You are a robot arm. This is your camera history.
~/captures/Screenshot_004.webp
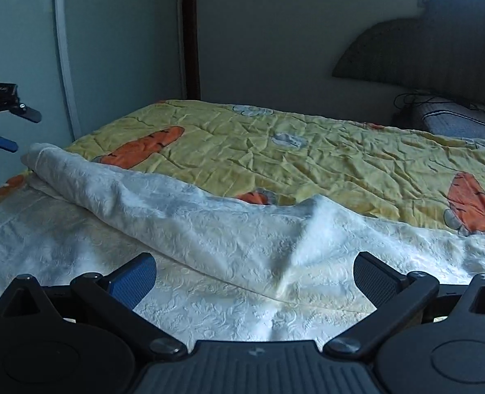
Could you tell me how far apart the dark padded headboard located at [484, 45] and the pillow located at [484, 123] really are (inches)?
Approx. 17.5 inches.
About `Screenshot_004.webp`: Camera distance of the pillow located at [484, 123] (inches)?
Approx. 32.6 inches.
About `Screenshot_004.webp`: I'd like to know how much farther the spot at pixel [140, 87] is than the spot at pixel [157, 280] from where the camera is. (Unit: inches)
Approx. 38.2 inches.
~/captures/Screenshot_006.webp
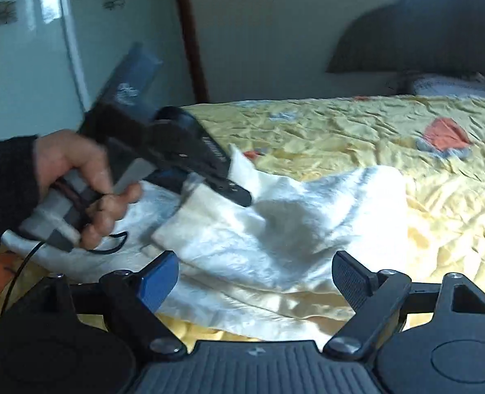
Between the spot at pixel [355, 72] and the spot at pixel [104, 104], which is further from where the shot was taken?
The spot at pixel [355, 72].
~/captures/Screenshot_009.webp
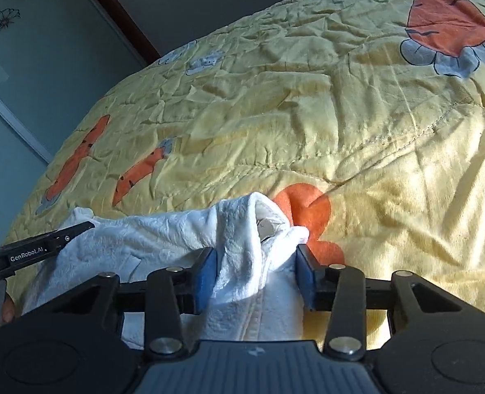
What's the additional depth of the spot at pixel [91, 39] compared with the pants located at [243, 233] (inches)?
Approx. 39.7 inches.
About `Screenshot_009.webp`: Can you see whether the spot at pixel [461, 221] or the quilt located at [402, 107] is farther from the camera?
The quilt located at [402, 107].
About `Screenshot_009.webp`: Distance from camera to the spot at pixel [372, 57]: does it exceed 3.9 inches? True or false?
True.
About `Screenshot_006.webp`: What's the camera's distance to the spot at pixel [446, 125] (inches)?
Approx. 18.4 inches.
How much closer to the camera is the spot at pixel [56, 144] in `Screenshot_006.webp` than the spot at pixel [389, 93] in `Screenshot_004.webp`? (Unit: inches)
40.9 inches.
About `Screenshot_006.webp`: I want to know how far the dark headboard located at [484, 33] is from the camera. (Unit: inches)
Approx. 36.4 inches.
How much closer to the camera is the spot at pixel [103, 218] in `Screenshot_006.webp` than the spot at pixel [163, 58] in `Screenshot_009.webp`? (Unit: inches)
16.1 inches.
